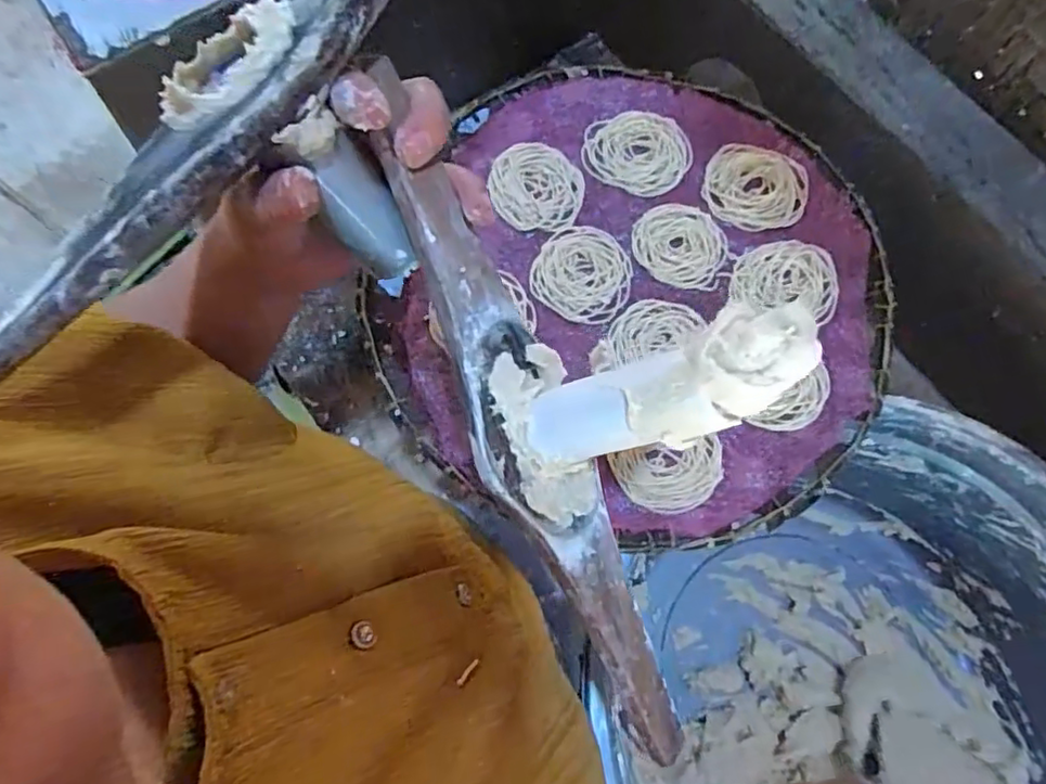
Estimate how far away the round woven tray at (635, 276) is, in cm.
48.7
